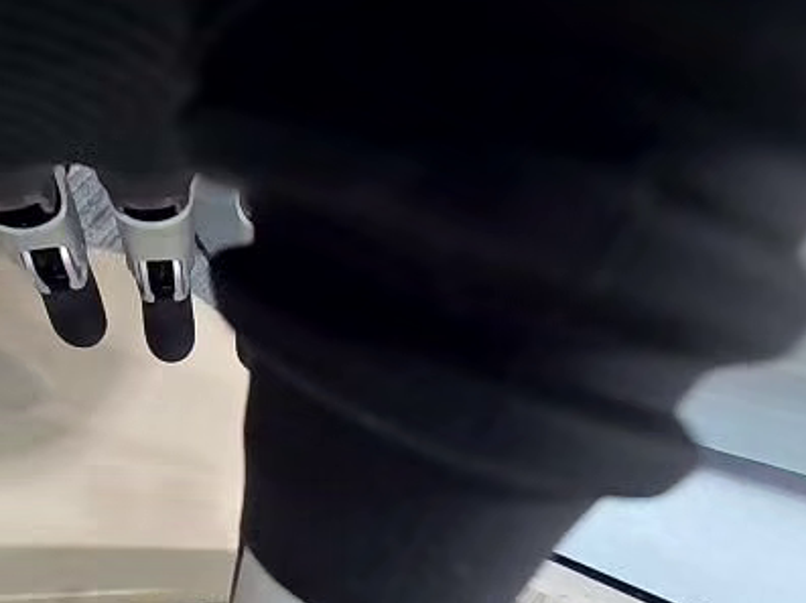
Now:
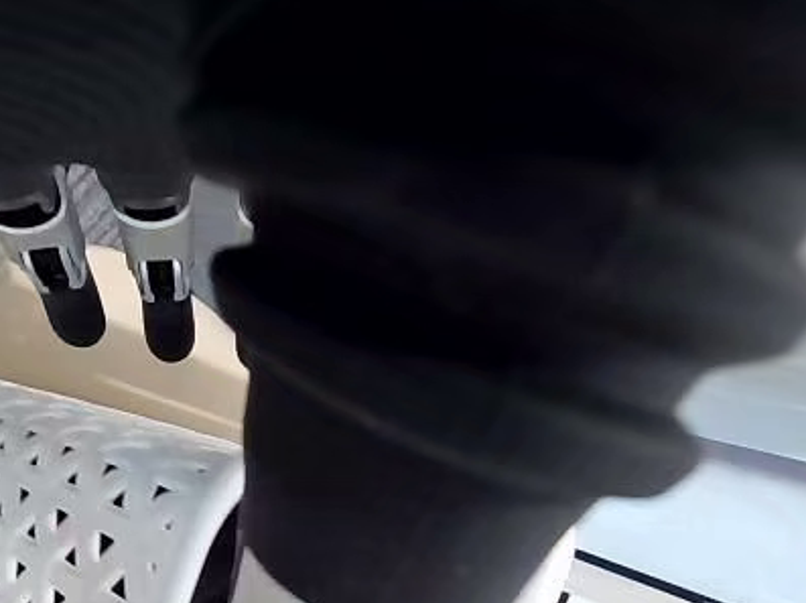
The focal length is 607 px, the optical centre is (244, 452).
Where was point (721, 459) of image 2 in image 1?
out of view
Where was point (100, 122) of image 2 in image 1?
on the gripper
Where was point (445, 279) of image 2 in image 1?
on the gripper
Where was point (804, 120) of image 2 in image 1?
on the gripper
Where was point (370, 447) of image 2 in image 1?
on the gripper
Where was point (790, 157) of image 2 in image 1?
on the gripper
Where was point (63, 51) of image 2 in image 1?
on the gripper
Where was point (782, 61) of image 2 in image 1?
on the gripper
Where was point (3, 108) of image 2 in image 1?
on the gripper
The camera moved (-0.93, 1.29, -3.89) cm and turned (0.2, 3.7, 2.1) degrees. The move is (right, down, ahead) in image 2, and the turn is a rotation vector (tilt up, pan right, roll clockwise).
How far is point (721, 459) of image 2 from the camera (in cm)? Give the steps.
Match in image 1: out of view, so can't triangulate
Depth ≈ 47.2 cm
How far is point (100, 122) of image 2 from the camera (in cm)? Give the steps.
Match in image 1: it moves with the camera, so can't triangulate
Depth ≈ 5.9 cm
